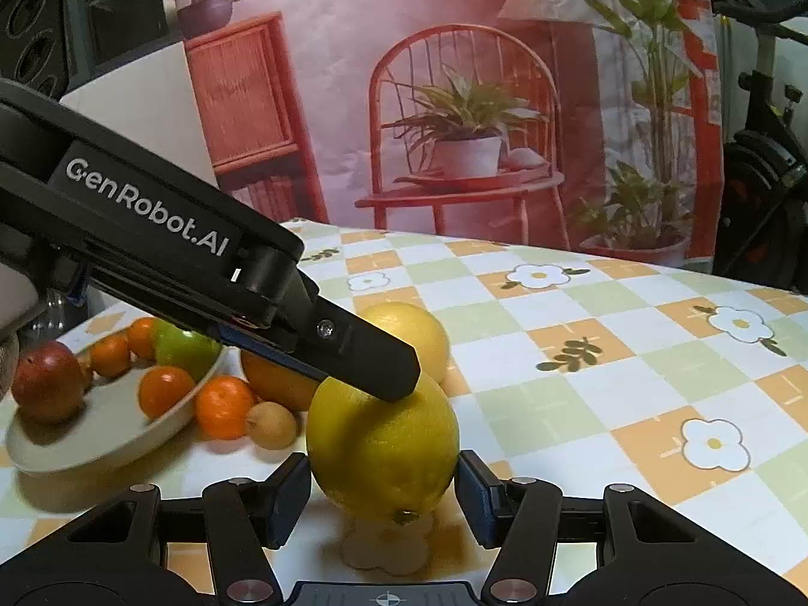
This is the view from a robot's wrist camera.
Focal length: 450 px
Operator: What's the grasp width for the lemon at (384, 461)? A rough figure will do.
Robot: 0.05 m
Operator: Depth to the lemon at (384, 461), please. A rough figure will do.
Robot: 0.13 m
